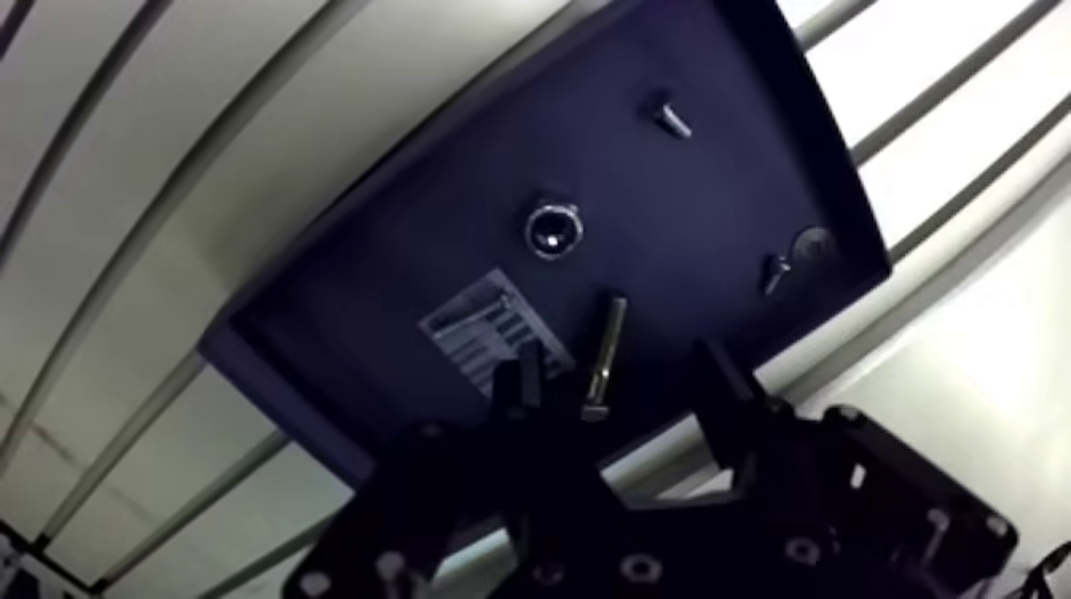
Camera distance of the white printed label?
Looking through the camera, the white printed label is about 0.216 m away.

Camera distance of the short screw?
Looking through the camera, the short screw is about 0.177 m away.

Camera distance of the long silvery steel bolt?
Looking through the camera, the long silvery steel bolt is about 0.213 m away.

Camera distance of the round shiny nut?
Looking through the camera, the round shiny nut is about 0.193 m away.

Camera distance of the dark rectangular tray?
Looking through the camera, the dark rectangular tray is about 0.205 m away.

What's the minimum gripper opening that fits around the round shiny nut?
A grasp on the round shiny nut requires a jaw opening of about 0.018 m.

